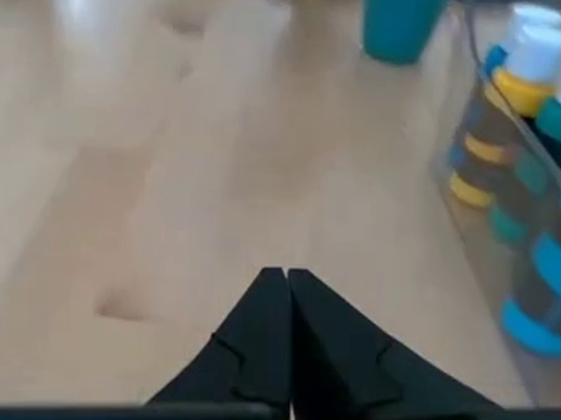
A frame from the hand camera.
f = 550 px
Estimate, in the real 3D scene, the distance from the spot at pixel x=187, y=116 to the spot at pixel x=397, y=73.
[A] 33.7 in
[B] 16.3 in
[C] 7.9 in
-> C
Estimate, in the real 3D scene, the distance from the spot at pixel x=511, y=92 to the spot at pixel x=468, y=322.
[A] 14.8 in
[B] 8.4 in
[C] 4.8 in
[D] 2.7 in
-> C
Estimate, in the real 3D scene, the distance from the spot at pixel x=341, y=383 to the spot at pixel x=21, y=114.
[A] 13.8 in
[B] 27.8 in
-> A
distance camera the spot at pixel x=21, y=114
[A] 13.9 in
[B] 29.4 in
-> A
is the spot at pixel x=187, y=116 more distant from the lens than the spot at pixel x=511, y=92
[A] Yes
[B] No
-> A
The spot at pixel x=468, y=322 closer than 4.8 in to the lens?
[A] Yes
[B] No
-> B
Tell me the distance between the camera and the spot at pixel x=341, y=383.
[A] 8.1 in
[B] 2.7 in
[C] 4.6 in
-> B
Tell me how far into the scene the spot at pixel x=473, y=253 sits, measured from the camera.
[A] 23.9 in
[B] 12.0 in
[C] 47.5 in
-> B
